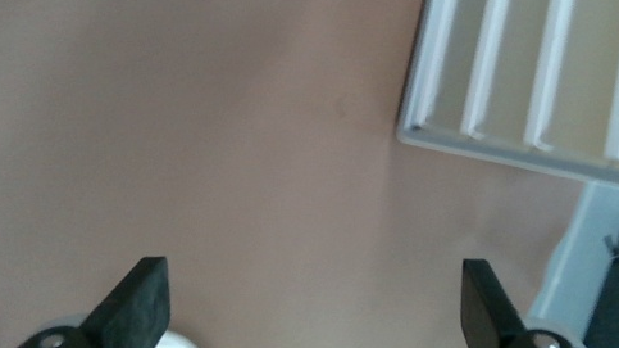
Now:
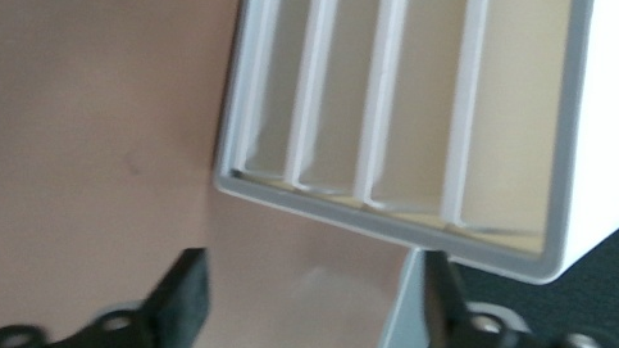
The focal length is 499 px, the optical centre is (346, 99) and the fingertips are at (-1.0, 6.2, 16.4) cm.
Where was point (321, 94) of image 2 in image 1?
[494, 62]
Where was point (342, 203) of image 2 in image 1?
[513, 146]
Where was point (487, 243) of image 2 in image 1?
out of view
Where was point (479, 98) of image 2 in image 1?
out of view
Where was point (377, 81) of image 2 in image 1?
[549, 46]
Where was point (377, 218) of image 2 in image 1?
[545, 157]
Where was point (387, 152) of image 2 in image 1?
[556, 105]
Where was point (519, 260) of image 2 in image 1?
out of view
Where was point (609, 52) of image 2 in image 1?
out of view
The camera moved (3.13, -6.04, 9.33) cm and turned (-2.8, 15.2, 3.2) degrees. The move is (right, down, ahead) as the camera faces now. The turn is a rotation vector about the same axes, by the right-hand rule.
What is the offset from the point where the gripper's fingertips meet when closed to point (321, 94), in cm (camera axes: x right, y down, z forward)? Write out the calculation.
Match in image 1: (494, 62)
Lens distortion: small
Without the rotation = (494, 62) rotated by (2.8, -15.2, -3.2) degrees = (355, 35)
Shift in y = 35 - 94 = -59 px
Pixels from centre = 35 - 99 = -64 px
Depth = (focal length * move down - pixels from centre * move ahead) / shift = (499 * (-6.04) - (-64) * 9.33) / (-59) = (-3013.96 - (-597.12)) / (-59) = -2416.84 / (-59) = 41.0 cm
Right of the camera = (x - centre x) * depth / focal length = (321 - 346) * 41.0 / 499 = -2.1 cm
Down from the camera = (y - centre y) * depth / focal length = (94 - 99) * 41.0 / 499 = -0.4 cm
Offset = (right, down, depth) - fingertips = (-2.1, -0.4, 41.0) - (-1.0, 6.2, 16.4) = (-1.1, -6.6, 24.6) cm
Is that point where the fingertips would close? no
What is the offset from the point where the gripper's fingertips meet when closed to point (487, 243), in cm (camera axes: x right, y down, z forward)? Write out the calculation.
Match in image 1: out of view, so can't triangulate
Depth by eye ~ 29.2 cm
Right of the camera = (x - centre x) * depth / focal length = (487 - 346) * 29.2 / 499 = 8.3 cm
Down from the camera = (y - centre y) * depth / focal length = (243 - 99) * 29.2 / 499 = 8.4 cm
Offset = (right, down, depth) - fingertips = (8.3, 8.4, 29.2) - (-1.0, 6.2, 16.4) = (9.3, 2.2, 12.8) cm
Is that point where the fingertips would close? no
